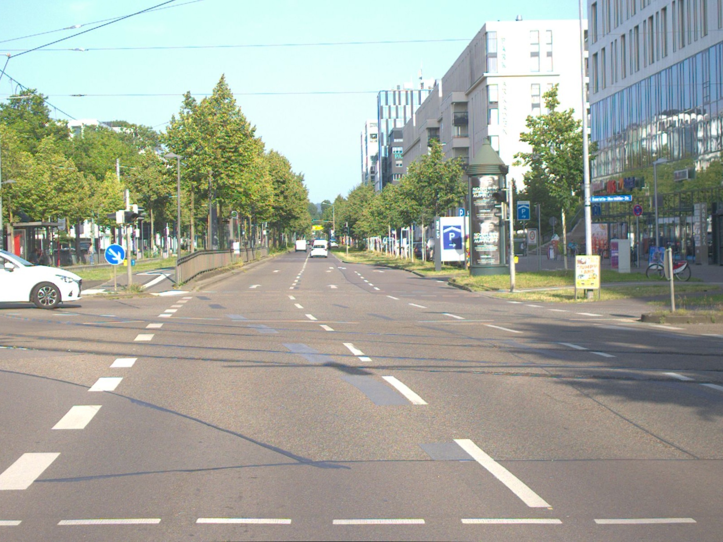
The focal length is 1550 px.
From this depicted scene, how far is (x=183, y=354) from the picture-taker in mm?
20101

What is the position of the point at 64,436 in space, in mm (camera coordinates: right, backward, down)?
(-2280, -11841, 1261)

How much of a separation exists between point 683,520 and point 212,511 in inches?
100

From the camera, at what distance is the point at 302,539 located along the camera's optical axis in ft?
25.8

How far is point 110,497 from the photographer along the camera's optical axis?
9.03 meters

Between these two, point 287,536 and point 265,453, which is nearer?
point 287,536

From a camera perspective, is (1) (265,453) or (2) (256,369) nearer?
(1) (265,453)

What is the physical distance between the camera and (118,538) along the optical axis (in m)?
7.80

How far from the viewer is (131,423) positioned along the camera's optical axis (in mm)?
12502

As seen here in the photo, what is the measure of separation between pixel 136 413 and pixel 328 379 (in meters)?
3.64

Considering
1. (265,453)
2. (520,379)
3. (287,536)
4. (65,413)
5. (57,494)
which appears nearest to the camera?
(287,536)

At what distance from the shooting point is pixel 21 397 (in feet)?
48.7

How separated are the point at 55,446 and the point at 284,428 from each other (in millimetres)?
1957

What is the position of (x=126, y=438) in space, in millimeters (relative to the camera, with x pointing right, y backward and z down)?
(-1794, -11808, 1271)

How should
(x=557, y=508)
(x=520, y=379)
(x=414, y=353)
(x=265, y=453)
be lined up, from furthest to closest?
(x=414, y=353)
(x=520, y=379)
(x=265, y=453)
(x=557, y=508)

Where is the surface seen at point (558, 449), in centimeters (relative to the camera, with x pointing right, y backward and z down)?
(141, -1111, 127)

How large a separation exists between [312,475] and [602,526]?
226 cm

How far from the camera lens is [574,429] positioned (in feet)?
39.8

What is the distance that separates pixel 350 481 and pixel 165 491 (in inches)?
46.6

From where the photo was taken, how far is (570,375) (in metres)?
16.8

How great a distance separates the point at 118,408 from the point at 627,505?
237 inches

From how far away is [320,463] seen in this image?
10471mm

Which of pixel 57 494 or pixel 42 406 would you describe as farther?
pixel 42 406
